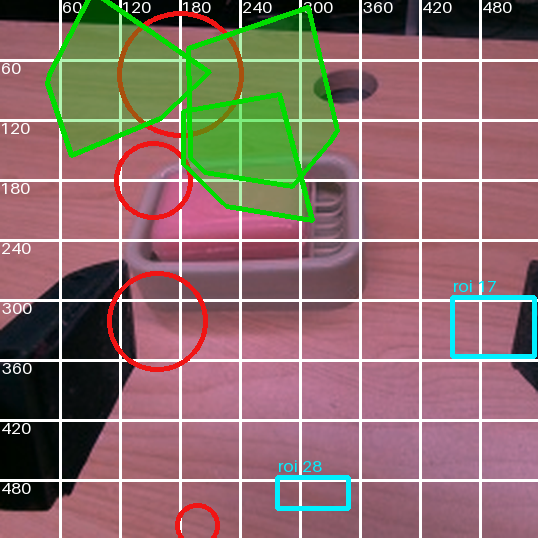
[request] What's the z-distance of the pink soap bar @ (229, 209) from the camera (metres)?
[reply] approximately 0.241 m
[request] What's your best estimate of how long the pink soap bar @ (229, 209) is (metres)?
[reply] approximately 0.077 m
